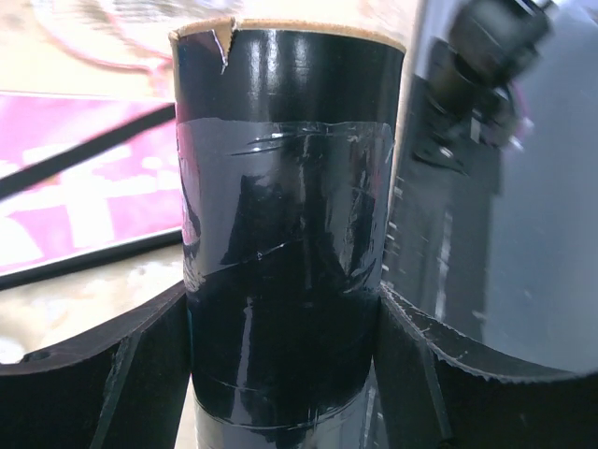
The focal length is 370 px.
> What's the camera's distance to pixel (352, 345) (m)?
0.108 meters.
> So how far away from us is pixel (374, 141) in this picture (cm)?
9.2 centimeters.
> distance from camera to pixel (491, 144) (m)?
0.443 meters.
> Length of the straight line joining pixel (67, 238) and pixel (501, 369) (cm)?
33.8 centimeters.
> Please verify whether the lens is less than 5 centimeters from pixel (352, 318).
No.
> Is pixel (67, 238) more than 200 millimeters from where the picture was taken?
Yes.
